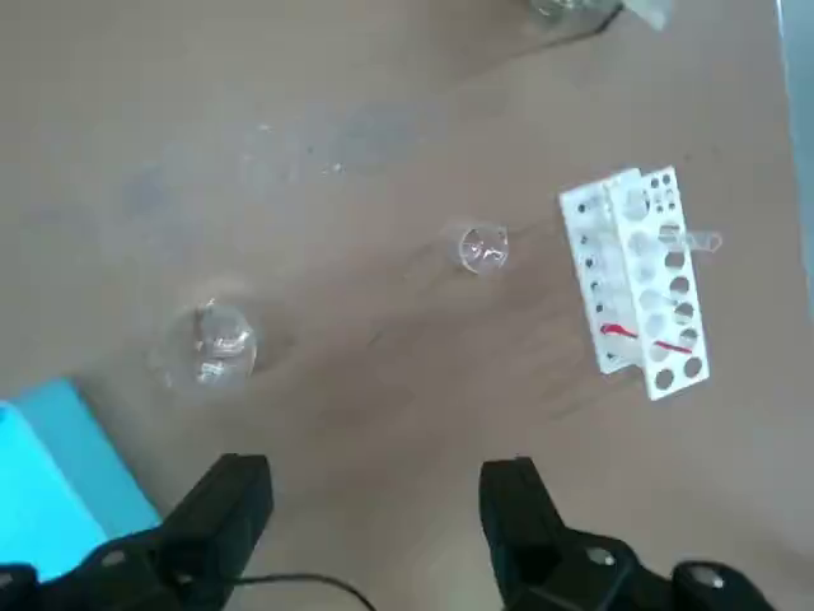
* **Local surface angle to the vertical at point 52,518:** 90 deg
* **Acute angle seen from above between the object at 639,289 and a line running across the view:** 72 deg
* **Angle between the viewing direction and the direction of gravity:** 16 deg
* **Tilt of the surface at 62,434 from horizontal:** 85 deg
